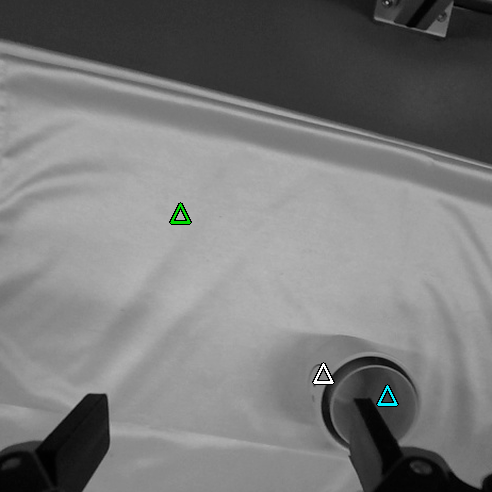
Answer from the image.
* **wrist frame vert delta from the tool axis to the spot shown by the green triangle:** 0.087m up
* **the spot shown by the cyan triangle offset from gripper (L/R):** 0.118m right
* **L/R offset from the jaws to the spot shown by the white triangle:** 0.070m right
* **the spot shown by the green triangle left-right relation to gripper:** Left
